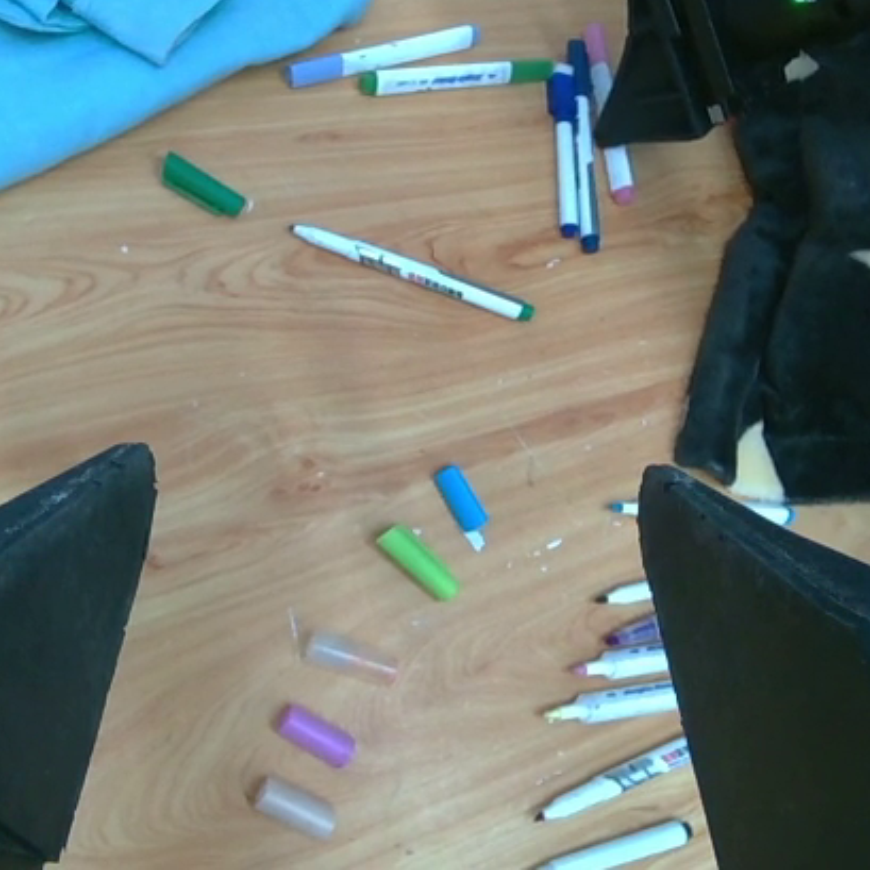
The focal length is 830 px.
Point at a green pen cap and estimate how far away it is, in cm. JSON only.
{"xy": [398, 541], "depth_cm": 36.4}
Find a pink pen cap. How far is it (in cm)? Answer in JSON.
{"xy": [305, 730], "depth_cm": 32.7}
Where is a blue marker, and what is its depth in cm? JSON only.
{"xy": [588, 209], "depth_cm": 46.3}
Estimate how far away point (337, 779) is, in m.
0.333
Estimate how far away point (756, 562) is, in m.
0.098
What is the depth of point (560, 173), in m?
0.471
